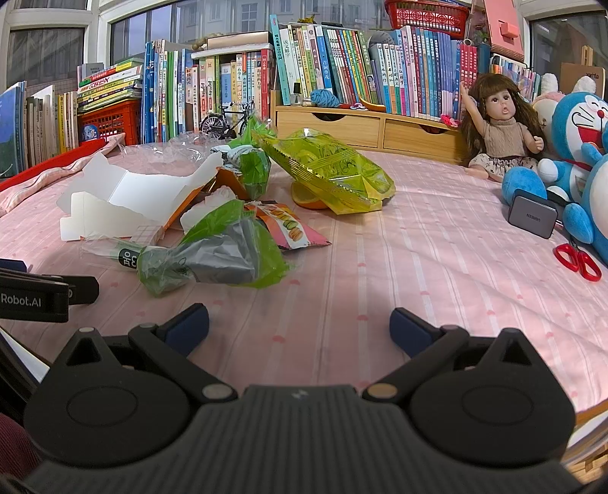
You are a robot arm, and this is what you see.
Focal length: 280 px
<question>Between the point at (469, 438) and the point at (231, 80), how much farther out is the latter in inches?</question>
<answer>22.4 inches.</answer>
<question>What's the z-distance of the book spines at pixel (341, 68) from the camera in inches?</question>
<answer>23.2 inches.</answer>
